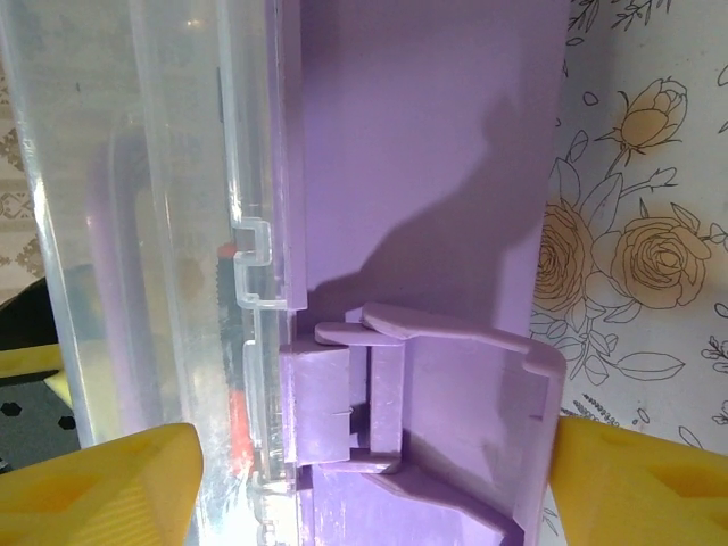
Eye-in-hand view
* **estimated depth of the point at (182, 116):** 3.7 inches
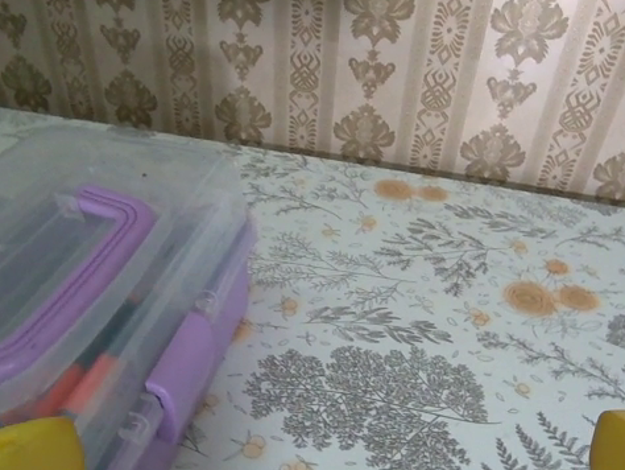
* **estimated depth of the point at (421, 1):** 19.1 inches
